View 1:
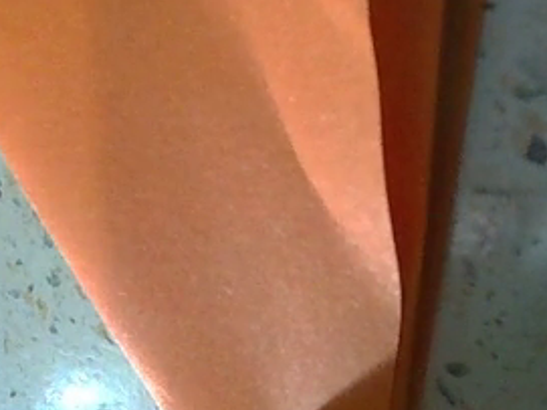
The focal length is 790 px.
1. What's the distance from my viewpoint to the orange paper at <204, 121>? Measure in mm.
80
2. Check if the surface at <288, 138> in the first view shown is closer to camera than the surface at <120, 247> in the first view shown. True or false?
true
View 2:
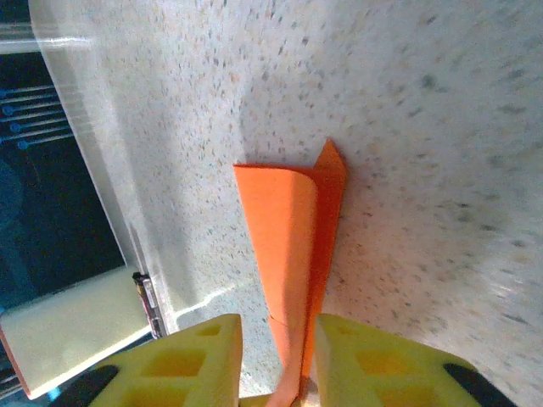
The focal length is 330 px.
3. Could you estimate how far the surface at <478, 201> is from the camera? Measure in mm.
88
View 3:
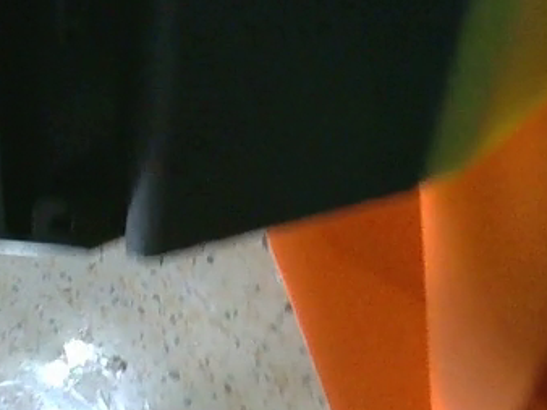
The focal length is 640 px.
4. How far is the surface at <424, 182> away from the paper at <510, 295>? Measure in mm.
41
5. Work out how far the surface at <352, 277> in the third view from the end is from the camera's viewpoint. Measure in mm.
74
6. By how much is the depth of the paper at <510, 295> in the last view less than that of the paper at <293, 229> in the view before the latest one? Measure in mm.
47
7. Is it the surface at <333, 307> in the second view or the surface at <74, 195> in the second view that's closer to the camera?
surface at <333, 307> in the second view
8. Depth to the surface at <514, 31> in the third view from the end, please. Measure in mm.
60
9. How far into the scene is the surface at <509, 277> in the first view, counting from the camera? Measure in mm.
66
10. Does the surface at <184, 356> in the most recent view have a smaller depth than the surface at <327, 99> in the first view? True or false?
false
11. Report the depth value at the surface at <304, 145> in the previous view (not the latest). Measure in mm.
135
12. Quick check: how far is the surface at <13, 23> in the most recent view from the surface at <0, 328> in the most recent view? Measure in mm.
202
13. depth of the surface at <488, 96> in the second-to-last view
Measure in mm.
78
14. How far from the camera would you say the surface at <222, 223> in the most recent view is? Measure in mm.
73
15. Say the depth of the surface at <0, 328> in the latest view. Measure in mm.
240
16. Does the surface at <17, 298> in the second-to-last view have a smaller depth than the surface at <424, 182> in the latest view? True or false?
false
